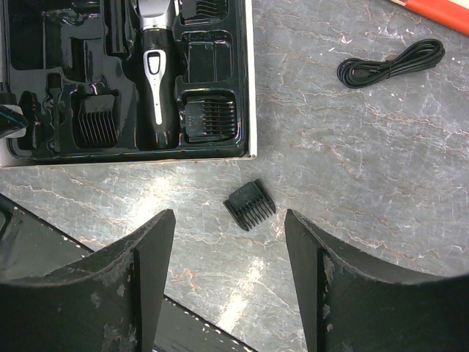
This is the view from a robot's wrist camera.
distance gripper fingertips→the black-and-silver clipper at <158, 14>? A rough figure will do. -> roughly 25 cm
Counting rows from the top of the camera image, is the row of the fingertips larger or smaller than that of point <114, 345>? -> The row number is smaller for the fingertips.
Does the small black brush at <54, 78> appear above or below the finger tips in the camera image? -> The small black brush at <54, 78> appears above the finger tips in the camera image.
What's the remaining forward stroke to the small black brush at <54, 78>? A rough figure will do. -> The small black brush at <54, 78> is 19 cm ahead.
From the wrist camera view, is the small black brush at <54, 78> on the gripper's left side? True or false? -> true
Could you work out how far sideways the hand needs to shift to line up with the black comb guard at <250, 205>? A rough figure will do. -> Probably 2 cm to the right.
